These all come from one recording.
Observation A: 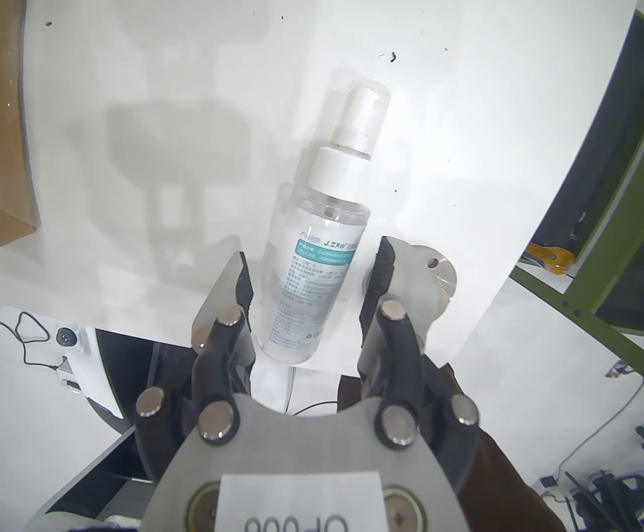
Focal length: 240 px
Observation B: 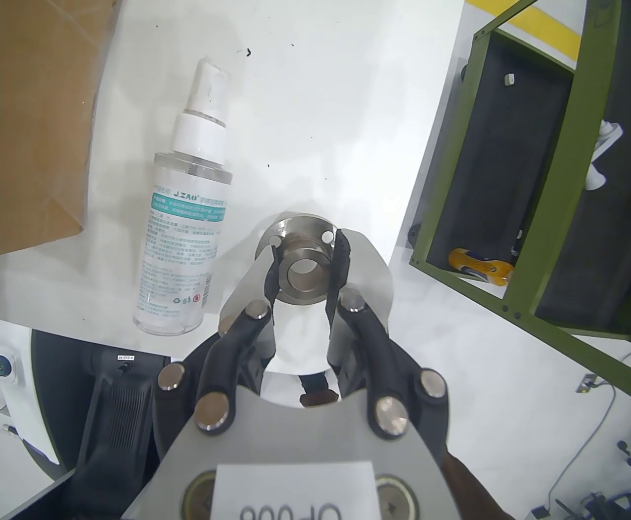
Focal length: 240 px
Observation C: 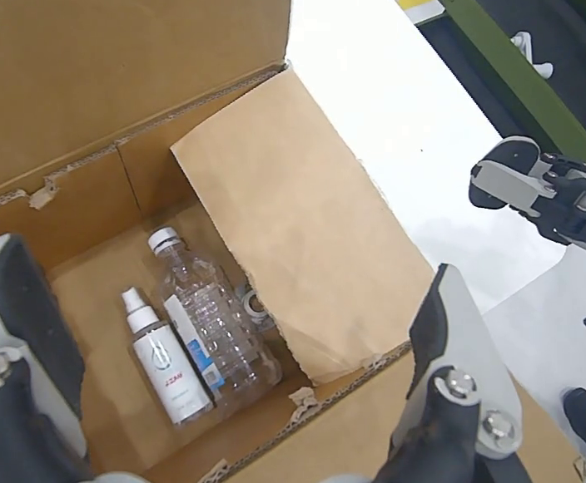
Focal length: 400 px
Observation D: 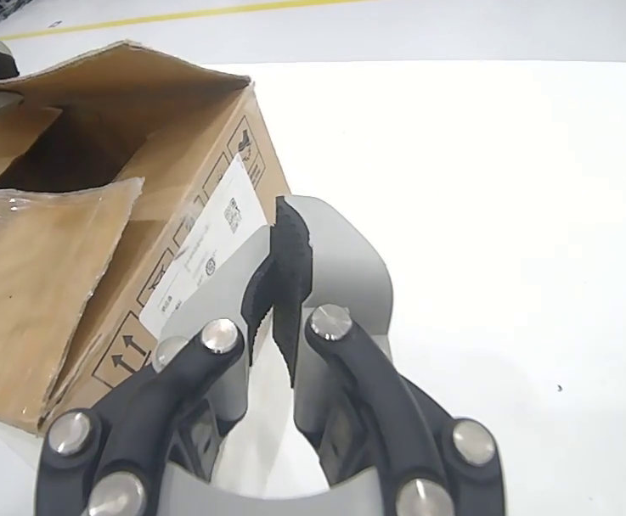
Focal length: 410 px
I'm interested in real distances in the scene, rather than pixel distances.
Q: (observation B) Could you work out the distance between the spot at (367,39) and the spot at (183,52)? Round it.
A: about 4 inches
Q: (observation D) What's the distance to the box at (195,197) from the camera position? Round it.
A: about 9 inches
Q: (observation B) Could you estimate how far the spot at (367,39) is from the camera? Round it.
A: about 5 inches
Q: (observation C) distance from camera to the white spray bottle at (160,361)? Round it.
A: about 13 inches
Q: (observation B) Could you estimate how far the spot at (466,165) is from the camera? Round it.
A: about 26 inches
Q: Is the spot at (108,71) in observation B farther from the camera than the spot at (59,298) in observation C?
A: no
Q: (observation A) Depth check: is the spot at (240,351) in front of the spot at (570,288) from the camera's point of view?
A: yes
